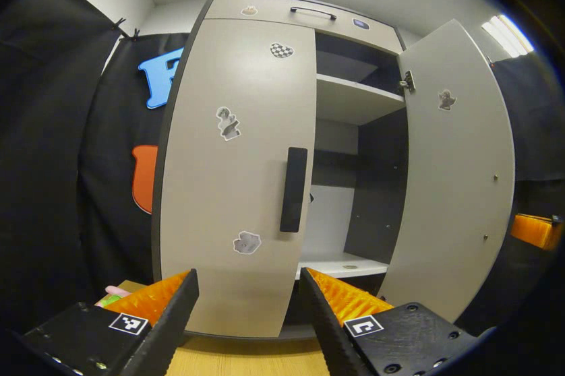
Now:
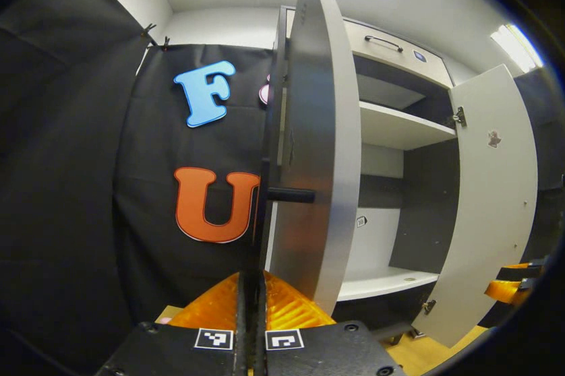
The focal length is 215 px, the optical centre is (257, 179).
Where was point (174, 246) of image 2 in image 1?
[129, 218]
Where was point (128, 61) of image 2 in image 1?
[98, 53]
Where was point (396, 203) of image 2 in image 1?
[350, 182]
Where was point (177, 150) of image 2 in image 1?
[136, 130]
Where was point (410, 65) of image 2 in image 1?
[348, 32]
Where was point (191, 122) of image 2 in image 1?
[150, 104]
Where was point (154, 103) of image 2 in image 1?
[119, 88]
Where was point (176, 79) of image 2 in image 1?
[141, 66]
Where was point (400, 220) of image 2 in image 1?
[354, 201]
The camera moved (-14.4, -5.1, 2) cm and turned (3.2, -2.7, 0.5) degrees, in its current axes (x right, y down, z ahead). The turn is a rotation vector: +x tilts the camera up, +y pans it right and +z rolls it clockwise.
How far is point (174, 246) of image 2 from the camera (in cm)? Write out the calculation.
In image 1: (129, 218)
Lens distortion: too large to triangulate
Depth ≈ 67.5 cm
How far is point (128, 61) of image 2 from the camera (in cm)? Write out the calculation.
In image 1: (98, 53)
Lens distortion: too large to triangulate
Depth ≈ 58.1 cm
